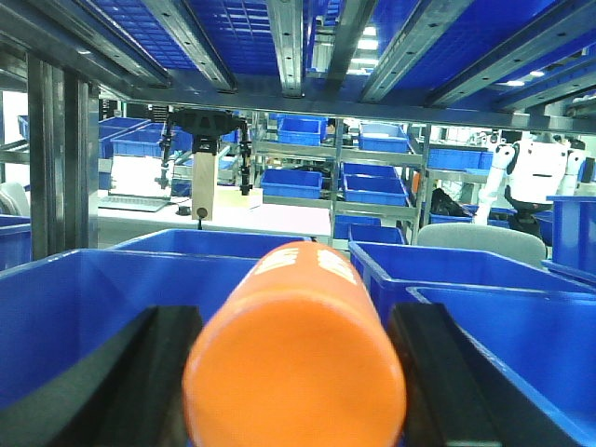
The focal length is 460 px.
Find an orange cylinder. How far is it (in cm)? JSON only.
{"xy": [298, 353], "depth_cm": 9.5}
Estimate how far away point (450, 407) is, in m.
0.079
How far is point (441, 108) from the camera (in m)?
0.965
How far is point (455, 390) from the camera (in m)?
0.084
